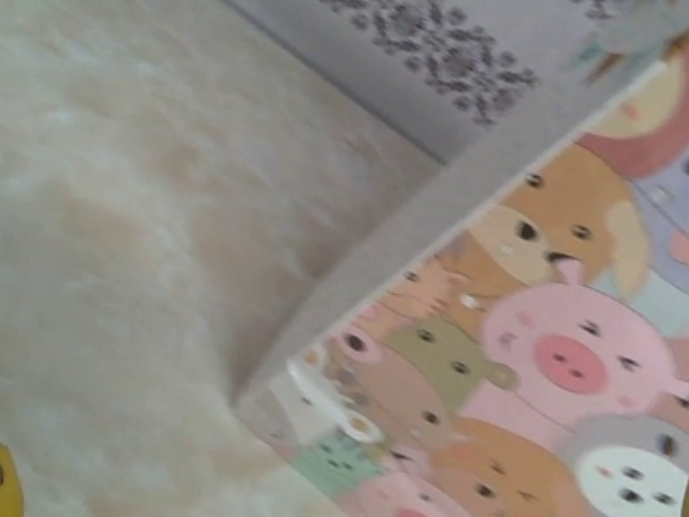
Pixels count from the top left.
(1) Depth estimate for point 232,207, please.
A) 196 mm B) 409 mm C) 94 mm
Solution: B)
(2) What depth would a depth sensor at the camera report for point 299,355?
A) 153 mm B) 291 mm
Solution: B)
(3) Range to point 519,415?
A) 254 mm B) 1060 mm C) 409 mm D) 658 mm
Solution: A)
